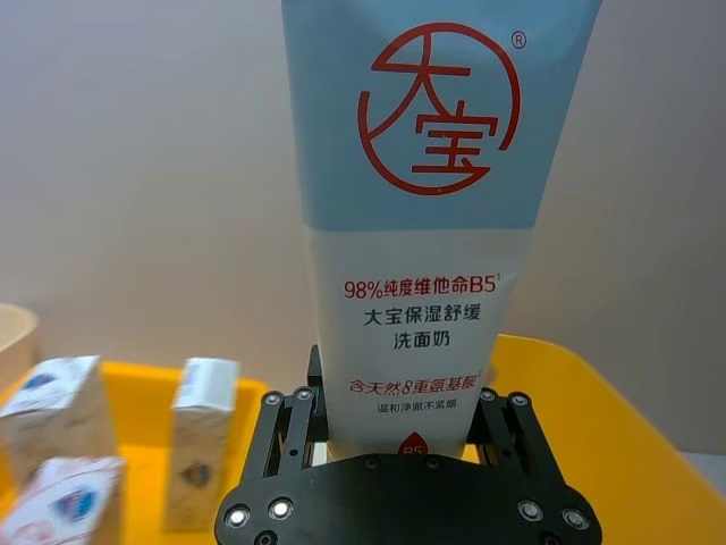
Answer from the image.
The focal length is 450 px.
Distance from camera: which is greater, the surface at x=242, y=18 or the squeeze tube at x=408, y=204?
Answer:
the surface at x=242, y=18
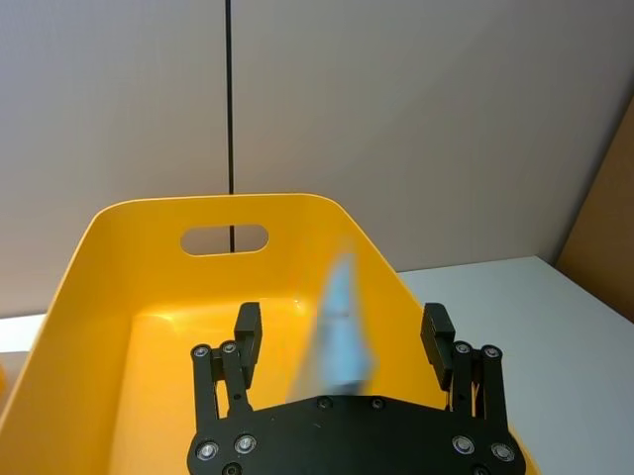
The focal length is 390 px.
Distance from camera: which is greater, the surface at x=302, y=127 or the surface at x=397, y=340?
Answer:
the surface at x=302, y=127
